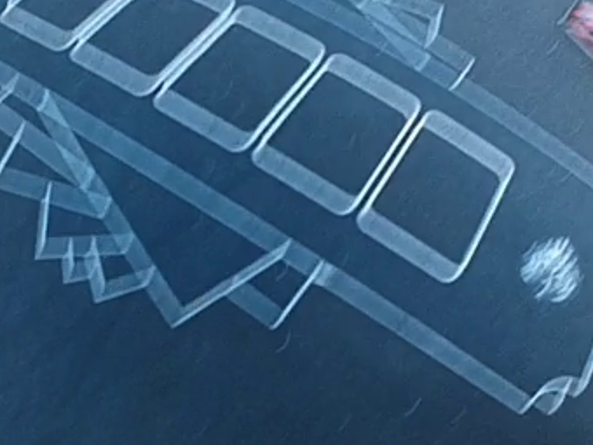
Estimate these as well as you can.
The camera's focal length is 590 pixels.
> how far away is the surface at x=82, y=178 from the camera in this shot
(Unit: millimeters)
159 millimeters
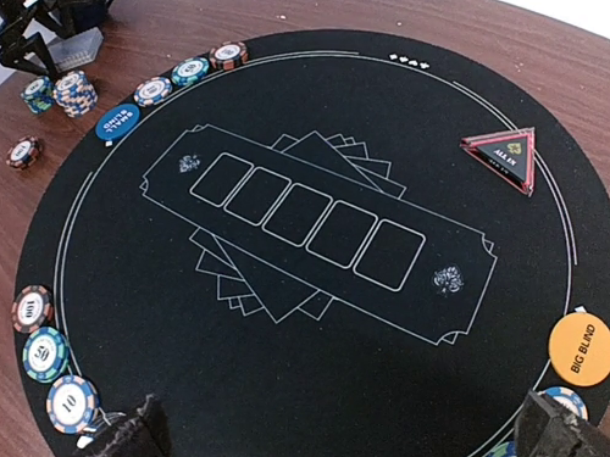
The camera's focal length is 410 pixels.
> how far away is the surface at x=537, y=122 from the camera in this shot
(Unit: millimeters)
314 millimeters
